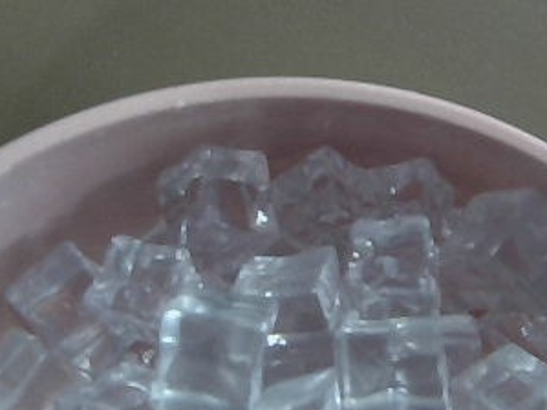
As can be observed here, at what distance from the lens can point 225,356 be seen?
0.631 feet

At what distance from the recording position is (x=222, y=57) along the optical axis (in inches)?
9.66

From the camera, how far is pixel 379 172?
0.667ft

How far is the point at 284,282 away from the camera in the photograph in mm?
200

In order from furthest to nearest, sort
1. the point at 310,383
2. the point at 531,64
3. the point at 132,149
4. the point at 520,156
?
1. the point at 531,64
2. the point at 310,383
3. the point at 132,149
4. the point at 520,156

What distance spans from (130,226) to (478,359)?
9.0 centimetres

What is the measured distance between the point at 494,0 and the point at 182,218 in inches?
4.40

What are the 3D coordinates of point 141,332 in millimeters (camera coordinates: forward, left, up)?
(200, 30, -29)

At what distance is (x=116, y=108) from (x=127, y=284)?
60 mm

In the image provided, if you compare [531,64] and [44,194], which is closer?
[44,194]

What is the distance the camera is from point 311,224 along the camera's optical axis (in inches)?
8.11

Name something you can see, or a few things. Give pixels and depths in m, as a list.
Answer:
- ice [315,398]: 0.196 m

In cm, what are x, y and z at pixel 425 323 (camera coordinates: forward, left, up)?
(19.0, -3.4, -2.7)

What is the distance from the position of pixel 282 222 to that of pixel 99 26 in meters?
0.084

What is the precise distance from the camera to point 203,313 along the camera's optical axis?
0.624 ft

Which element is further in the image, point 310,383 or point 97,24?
point 97,24

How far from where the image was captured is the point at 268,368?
199 millimetres

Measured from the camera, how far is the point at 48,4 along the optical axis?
0.801 feet
